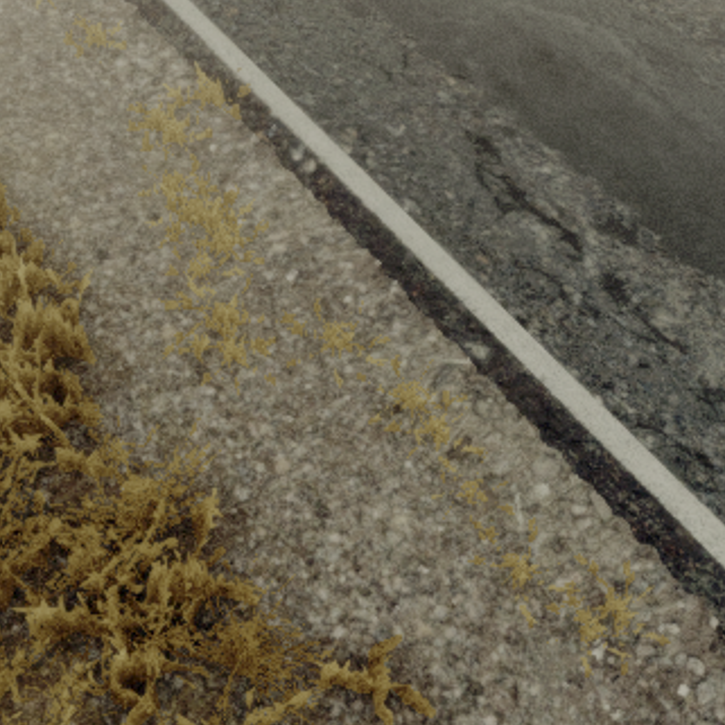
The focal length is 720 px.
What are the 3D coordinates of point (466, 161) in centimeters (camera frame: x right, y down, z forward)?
(64, -133, 495)

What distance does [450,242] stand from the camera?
4561 millimetres

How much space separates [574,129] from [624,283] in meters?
1.33

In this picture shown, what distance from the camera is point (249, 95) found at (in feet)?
16.3

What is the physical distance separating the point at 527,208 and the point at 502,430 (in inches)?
61.1

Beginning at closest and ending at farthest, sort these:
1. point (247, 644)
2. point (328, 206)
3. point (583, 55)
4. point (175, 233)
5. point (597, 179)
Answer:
point (247, 644) → point (175, 233) → point (328, 206) → point (597, 179) → point (583, 55)

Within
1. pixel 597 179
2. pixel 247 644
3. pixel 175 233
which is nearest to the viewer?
pixel 247 644

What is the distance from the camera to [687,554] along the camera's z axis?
12.6 feet

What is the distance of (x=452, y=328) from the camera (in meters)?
4.32

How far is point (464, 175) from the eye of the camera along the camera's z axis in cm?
488

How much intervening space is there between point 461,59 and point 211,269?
265 centimetres

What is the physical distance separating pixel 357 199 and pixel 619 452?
2092mm

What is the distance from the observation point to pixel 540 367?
13.8ft

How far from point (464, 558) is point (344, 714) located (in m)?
0.94

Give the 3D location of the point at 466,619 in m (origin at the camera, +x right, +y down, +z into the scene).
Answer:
(0.45, 1.18, 3.49)

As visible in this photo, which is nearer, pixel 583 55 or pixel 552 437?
pixel 552 437

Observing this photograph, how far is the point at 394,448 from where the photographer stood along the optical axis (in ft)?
12.8

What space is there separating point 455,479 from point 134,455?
1634 mm

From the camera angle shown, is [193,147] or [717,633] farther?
[193,147]

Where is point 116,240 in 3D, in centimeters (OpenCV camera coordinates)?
(-151, -75, 421)

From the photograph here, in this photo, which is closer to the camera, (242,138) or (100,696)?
(100,696)

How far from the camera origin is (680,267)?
4770 mm

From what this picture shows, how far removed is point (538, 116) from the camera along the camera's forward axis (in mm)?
5312
